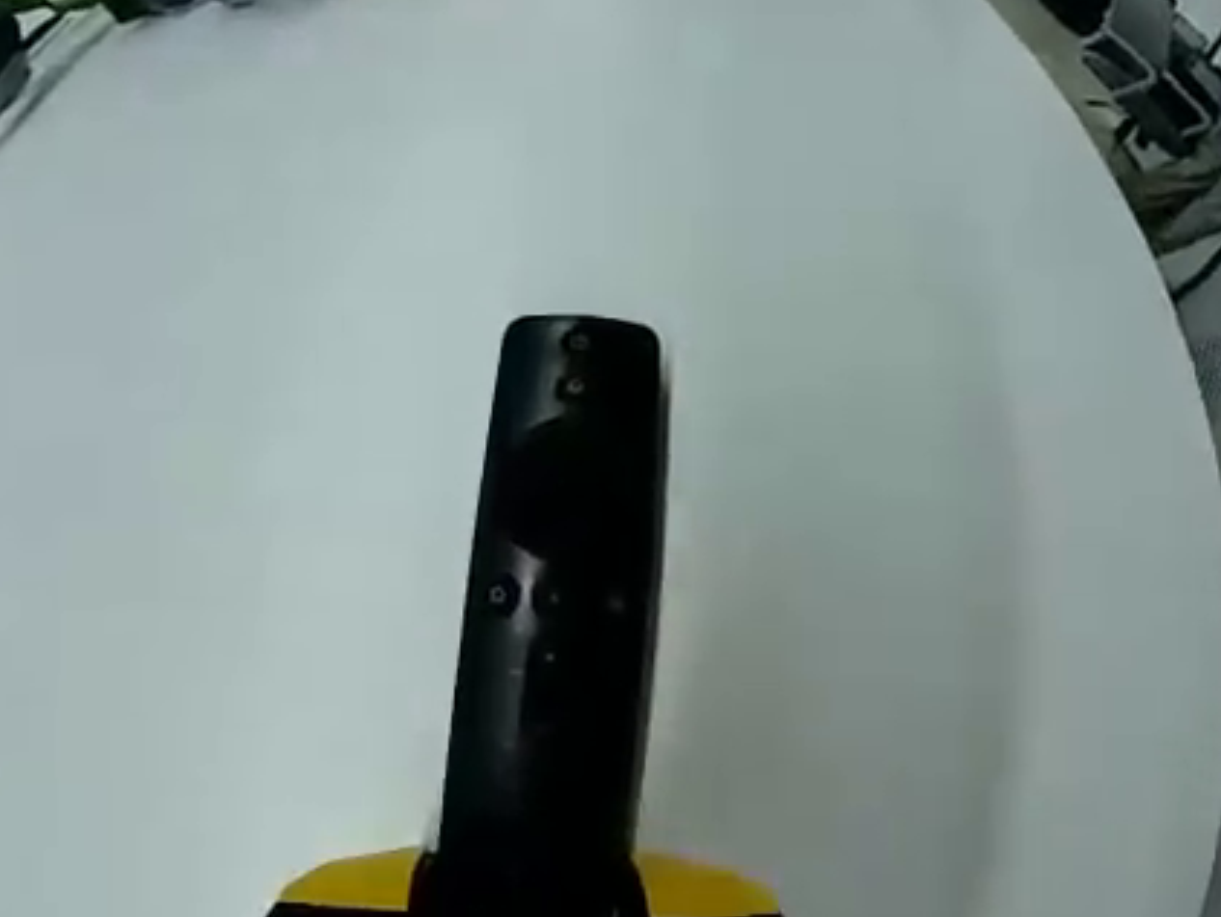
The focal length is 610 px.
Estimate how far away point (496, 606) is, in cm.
11.6
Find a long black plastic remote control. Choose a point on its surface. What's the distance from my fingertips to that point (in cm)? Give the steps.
Where the fingertips would meet: pixel (520, 785), depth ≈ 12.4 cm
Long black plastic remote control: pixel (548, 646), depth ≈ 11.4 cm
Forward = object depth - fingertip depth = 11.4 - 12.4 = -1.0 cm
Right of the fingertips ≈ 0.5 cm
Down from the fingertips ≈ -3.2 cm
Distance = √(forward² + right² + down²) = √((-1.0)² + 0.5² + (-3.2)²) = 3.4 cm
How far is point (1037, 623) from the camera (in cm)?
12.8
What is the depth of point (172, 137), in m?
0.18
